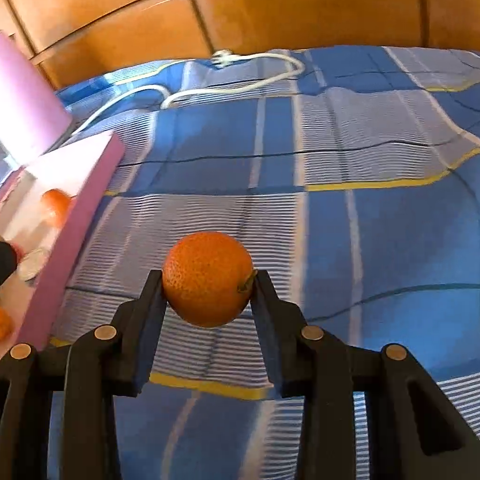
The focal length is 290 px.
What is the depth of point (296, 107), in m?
0.295
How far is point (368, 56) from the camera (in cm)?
33.8
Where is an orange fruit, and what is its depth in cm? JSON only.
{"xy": [207, 271], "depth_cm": 10.4}
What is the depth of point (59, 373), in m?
0.063
